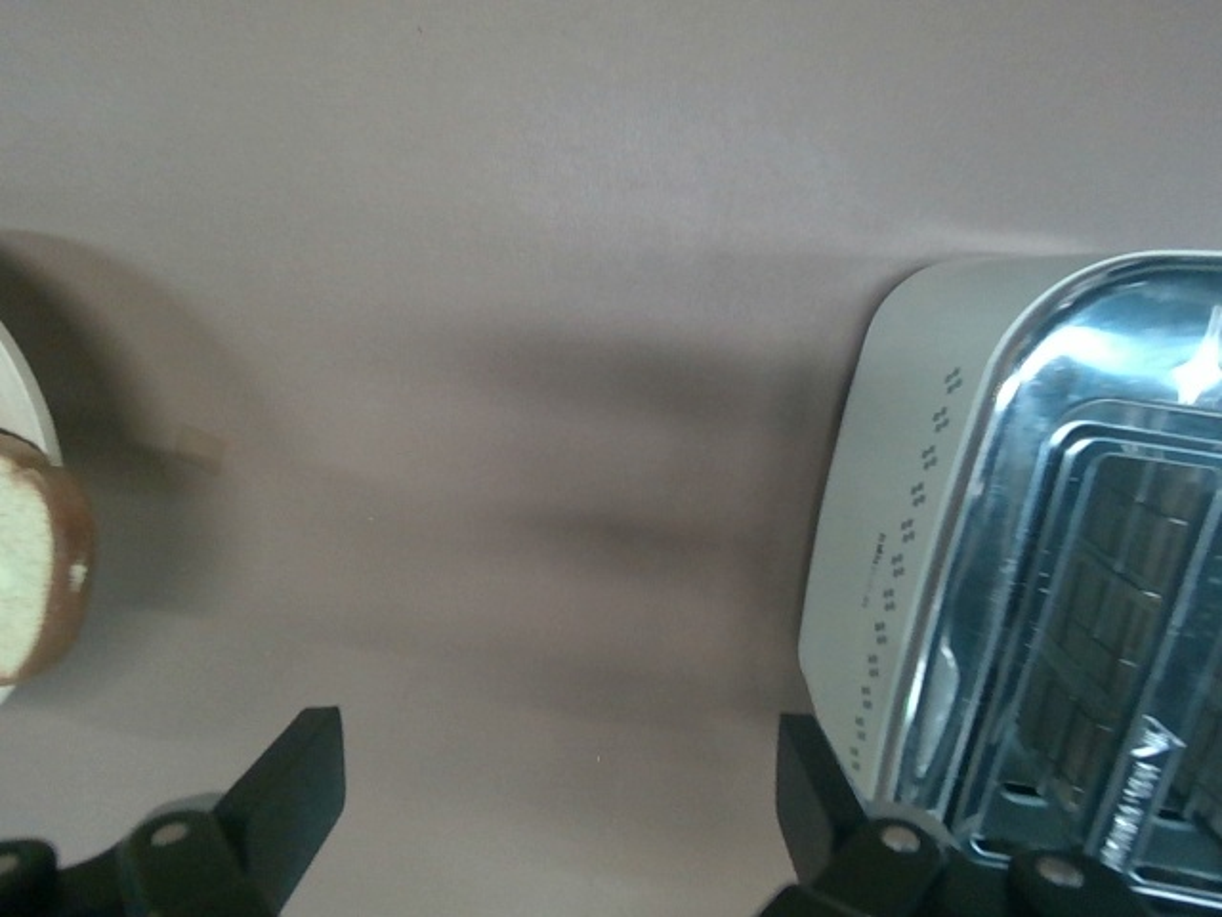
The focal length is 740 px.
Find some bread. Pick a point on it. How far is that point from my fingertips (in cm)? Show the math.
Where the fingertips would meet: pixel (567, 730), depth ≈ 16.4 cm
Bread: pixel (44, 507), depth ≈ 32.7 cm
Ahead = object depth - fingertip depth = 32.7 - 16.4 = 16.3 cm
Right of the fingertips ≈ -24.5 cm
Down from the fingertips ≈ -3.9 cm
Straight-line distance = √(ahead² + right² + down²) = √(16.3² + (-24.5)² + (-3.9)²) = 29.7 cm
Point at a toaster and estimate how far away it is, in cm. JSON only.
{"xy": [1012, 648], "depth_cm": 22.6}
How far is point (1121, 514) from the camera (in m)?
0.235
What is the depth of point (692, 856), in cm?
46.9
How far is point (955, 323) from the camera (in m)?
0.252
